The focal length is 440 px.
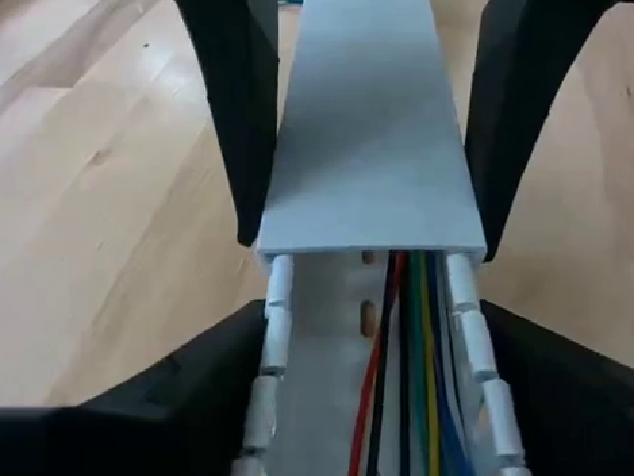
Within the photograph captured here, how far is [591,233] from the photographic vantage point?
184 millimetres

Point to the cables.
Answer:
(402, 360)

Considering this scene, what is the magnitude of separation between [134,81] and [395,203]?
10.11 inches

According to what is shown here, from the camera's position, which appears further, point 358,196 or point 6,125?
point 6,125

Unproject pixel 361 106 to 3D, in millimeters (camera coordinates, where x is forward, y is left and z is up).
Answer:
(128, -13, 38)

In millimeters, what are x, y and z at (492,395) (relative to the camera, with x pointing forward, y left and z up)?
(78, -32, -29)

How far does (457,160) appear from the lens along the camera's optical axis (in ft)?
0.372

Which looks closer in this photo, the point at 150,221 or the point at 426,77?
the point at 426,77

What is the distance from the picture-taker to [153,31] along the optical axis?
1.114 feet

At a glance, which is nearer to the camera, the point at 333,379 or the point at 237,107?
the point at 237,107

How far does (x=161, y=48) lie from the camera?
12.63 inches

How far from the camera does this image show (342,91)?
0.132 m

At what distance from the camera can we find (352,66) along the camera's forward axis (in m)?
0.140

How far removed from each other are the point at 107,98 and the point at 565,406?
1.001ft

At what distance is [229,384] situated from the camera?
73 mm

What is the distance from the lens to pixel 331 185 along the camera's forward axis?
0.110 m

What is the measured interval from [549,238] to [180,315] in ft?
0.516

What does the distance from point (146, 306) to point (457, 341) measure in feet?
0.443
